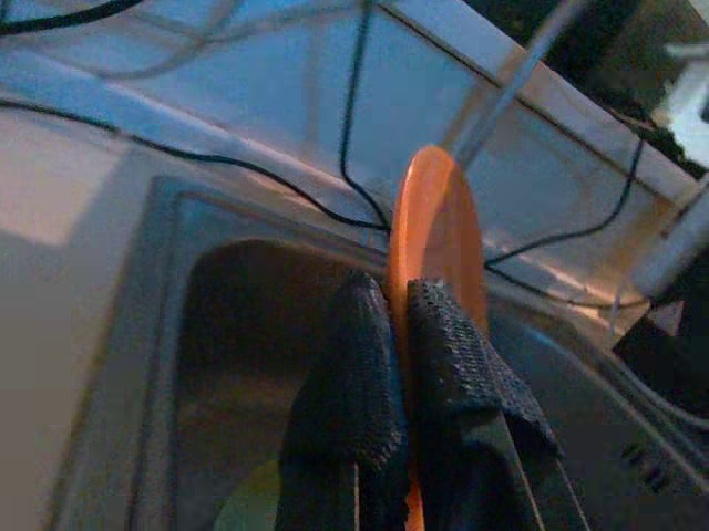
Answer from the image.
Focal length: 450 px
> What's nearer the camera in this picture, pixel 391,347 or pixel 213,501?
Pretty sure it's pixel 391,347.
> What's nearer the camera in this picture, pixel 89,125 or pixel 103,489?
Pretty sure it's pixel 103,489.
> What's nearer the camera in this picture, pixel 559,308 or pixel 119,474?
Pretty sure it's pixel 119,474.
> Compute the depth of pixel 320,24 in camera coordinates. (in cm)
38.2 centimeters.
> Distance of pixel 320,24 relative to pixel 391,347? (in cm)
About 38.5 centimeters, straight-line.
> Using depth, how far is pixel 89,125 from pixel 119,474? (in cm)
32.4 centimeters or so.
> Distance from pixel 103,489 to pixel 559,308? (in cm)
Roughly 57.2 centimeters.
